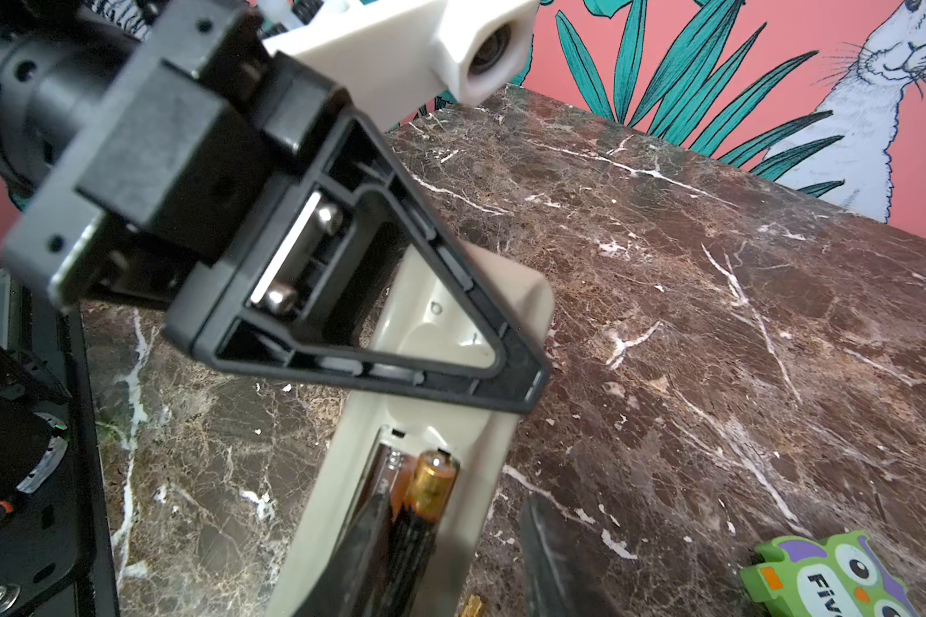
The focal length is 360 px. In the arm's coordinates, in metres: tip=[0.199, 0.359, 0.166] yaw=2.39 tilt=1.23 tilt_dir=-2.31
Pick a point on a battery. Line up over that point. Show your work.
Battery: at (426, 492)
Where the gripper would land: (449, 513)
Offset right in the picture ≈ -0.005 m
Offset up in the picture ≈ 0.002 m
Picture right, in the arm's axes = (cos(yaw), sin(yaw)) = (cos(2.39), sin(2.39)) = (-0.731, 0.683)
Picture up, in the arm's axes = (-sin(yaw), cos(yaw)) = (-0.683, -0.731)
Move = offset right × picture right + offset up × picture up = -0.005 × (-0.731, 0.683) + 0.002 × (-0.683, -0.731) = (0.002, -0.005) m
New position = tip + move = (0.199, 0.359) + (0.002, -0.005) = (0.201, 0.354) m
Length of the move = √(0.002² + (-0.005)²) = 0.005 m
Lined up before moving (within 0.02 m)? 0.005 < 0.02, so yes
